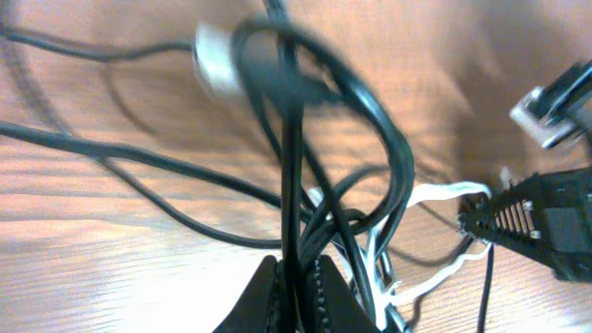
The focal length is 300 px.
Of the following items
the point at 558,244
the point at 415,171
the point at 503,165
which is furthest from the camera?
the point at 503,165

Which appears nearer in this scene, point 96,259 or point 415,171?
point 96,259

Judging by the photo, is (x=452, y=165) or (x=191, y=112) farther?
(x=452, y=165)

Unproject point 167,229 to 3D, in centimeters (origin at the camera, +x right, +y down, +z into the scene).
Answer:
(-9.1, 4.4, 20.9)

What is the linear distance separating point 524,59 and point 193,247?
38.1cm

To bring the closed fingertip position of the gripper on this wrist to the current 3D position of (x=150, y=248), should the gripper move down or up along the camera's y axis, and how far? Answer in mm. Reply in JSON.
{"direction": "down", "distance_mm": 22}

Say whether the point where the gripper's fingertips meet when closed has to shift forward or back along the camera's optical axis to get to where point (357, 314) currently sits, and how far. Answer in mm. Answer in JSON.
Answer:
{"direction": "back", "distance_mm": 34}

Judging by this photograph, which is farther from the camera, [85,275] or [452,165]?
[452,165]

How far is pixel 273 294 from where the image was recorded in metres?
0.07

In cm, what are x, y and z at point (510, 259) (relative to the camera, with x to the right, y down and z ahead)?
(20.9, 9.1, 29.3)

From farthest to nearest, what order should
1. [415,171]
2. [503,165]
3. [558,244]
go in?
1. [503,165]
2. [415,171]
3. [558,244]

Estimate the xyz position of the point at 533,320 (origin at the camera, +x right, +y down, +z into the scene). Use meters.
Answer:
(0.232, 0.152, 0.294)

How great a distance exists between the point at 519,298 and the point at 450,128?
181 millimetres

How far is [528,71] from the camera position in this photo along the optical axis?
32.4 centimetres

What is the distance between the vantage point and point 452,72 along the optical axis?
294 mm

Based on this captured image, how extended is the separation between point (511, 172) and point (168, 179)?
32.3cm

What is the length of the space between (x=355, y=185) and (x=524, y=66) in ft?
0.80

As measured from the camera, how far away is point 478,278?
0.28 metres

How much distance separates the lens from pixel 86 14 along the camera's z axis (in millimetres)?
207

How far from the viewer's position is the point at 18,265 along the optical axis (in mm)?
183

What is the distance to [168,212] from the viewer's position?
0.21 metres

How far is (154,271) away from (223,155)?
0.09 meters

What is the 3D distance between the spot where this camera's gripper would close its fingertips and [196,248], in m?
0.14

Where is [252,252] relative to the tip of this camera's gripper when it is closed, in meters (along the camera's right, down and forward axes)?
(-0.033, 0.030, 0.129)

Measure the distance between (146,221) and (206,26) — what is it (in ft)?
0.50

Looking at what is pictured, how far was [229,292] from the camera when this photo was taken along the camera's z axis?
217mm

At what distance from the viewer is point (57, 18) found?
20.2 centimetres
